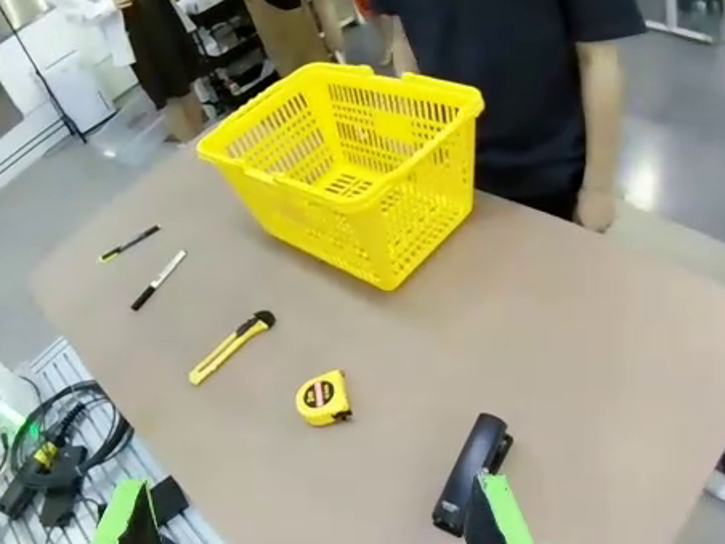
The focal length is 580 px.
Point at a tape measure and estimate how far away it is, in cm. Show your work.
Position in the image: (323, 401)
Edges: (298, 405), (346, 395)
Span in the image = sqrt((346 - 298)**2 + (405 - 395)**2) = 49 px
True span ~ 5.8 cm
Depth = focal length * true span / span in the image = 580 * 5.8 / 49 = 68.7 cm
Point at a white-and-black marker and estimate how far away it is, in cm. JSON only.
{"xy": [180, 257], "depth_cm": 98.3}
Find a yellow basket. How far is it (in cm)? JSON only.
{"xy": [352, 161], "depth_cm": 96.1}
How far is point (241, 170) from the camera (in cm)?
75.0
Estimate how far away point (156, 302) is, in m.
0.923
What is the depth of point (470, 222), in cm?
79.9
